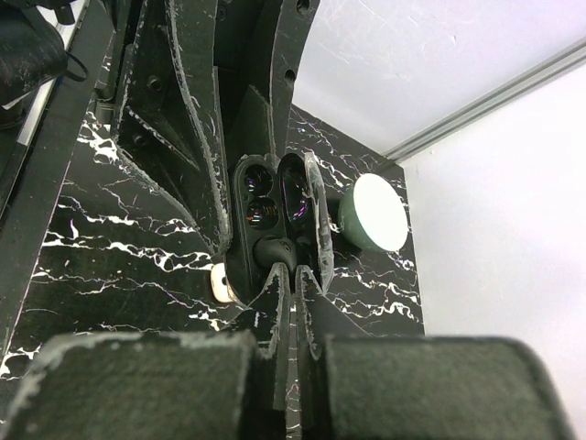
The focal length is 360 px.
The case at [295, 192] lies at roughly 6.2 inches from the camera.
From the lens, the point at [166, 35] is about 5.9 inches away.
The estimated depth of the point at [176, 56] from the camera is 5.4 inches.
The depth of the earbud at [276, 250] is 5.8 inches.
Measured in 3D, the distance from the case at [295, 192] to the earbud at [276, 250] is 1.1 inches.
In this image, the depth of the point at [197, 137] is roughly 5.8 inches.
